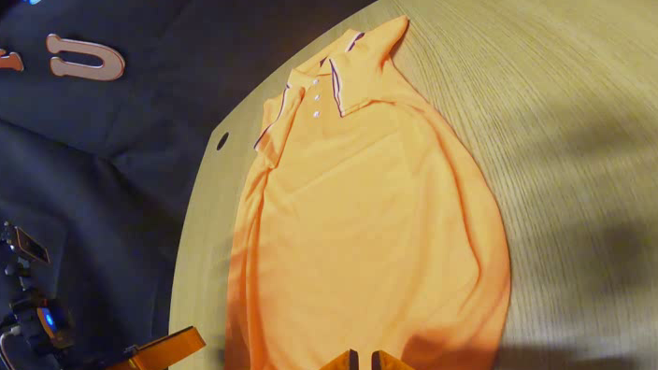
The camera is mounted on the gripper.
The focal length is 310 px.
What's the depth of the spot at pixel column 260, row 179 in this frame in m? No need to be exact.
0.37 meters.
Does the spot at pixel column 507, row 235 or the shirt at column 361, row 244 sit farther from the camera?
The shirt at column 361, row 244.
Judging by depth only, is the spot at pixel column 145, row 63 nearer to the viewer than the spot at pixel column 471, row 87? Yes or no?
No.
How far back from the lens is the spot at pixel column 326, row 281 in m? No need to be exact.
0.23 meters.
